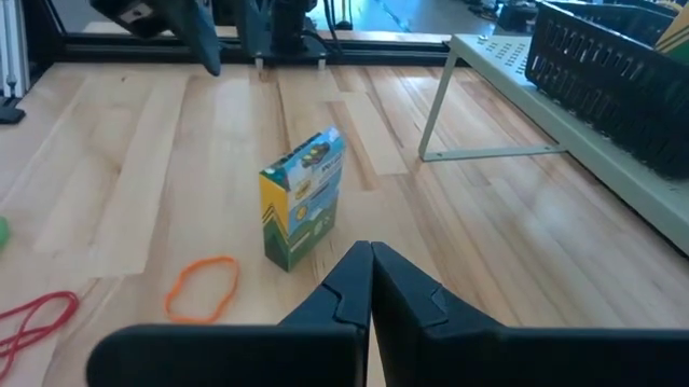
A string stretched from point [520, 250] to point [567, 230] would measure 3 inches.
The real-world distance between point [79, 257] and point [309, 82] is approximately 16 inches.
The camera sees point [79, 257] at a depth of 11 inches.
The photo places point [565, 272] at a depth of 13 inches.
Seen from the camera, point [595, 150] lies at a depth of 8 inches.
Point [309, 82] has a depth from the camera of 23 inches.
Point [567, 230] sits 15 inches from the camera.
